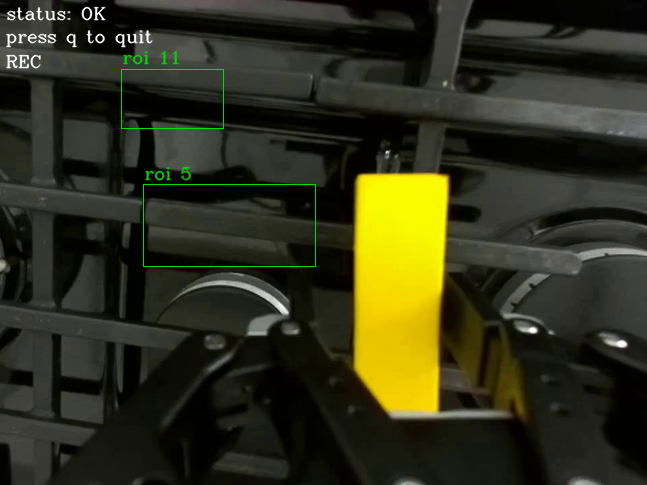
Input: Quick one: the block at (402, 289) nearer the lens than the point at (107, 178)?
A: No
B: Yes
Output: B
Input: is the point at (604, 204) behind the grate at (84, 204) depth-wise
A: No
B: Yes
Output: B
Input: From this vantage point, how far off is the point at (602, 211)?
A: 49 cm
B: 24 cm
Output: B
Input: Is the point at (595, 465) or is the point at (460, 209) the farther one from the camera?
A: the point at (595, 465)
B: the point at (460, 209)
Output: B
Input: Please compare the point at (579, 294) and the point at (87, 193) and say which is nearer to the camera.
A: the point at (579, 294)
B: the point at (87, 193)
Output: B
